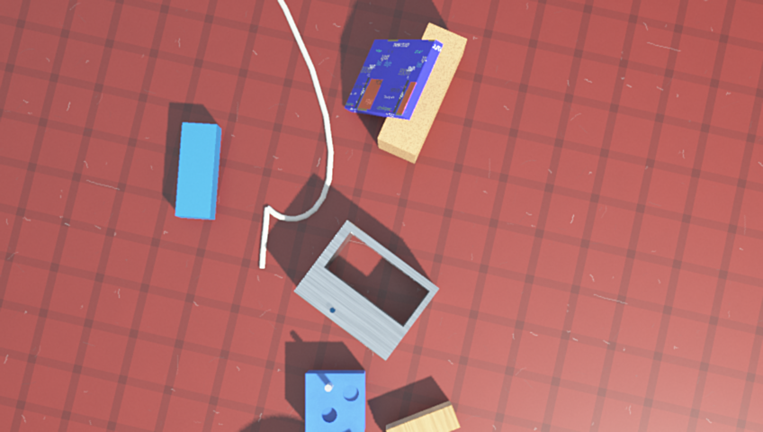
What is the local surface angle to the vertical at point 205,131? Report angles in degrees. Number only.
90
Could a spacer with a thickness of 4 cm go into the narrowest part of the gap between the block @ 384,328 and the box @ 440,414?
yes
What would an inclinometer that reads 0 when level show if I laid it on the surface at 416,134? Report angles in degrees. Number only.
0
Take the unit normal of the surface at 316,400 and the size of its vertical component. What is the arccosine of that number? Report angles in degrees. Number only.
0
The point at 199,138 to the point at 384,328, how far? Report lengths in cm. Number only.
29
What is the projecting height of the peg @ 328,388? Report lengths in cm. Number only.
3
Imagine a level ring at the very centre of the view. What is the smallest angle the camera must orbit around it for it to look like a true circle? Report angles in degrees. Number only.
4
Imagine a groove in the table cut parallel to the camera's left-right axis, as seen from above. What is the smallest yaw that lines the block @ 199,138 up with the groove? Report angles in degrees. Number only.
86
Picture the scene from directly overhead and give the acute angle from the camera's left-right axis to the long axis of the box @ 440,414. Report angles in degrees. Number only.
21
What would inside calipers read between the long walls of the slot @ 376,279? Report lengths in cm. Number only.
5
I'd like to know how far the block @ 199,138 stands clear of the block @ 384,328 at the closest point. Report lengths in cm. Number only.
12
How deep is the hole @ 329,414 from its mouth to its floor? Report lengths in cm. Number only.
1
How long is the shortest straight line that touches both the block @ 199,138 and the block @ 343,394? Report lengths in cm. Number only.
20
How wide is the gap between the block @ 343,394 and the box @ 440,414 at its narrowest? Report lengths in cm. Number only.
2
